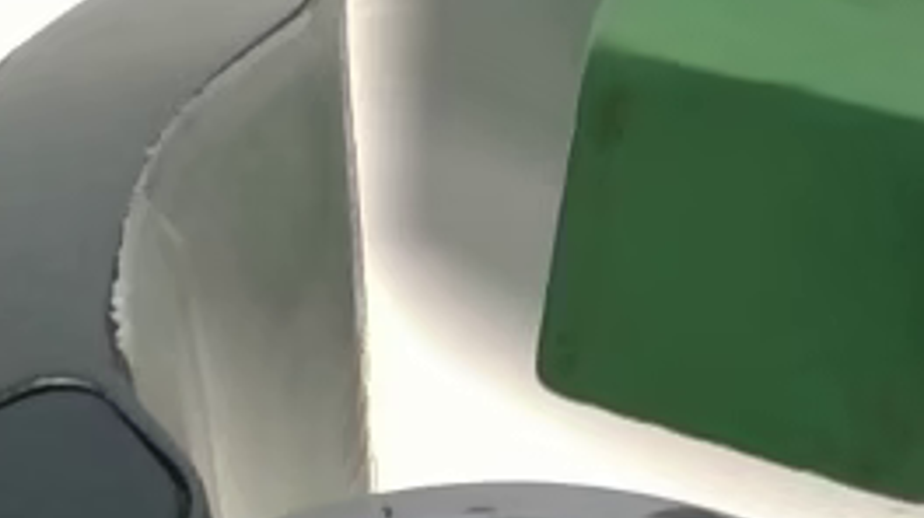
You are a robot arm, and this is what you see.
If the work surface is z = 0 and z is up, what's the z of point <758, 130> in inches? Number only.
1.3
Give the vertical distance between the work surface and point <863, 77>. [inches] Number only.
1.2
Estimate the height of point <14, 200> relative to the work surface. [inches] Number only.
3.2
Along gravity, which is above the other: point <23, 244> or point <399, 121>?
point <23, 244>
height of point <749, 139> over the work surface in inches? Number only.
1.3
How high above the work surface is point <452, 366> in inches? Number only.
0.0
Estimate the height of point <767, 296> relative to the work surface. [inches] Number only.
1.4
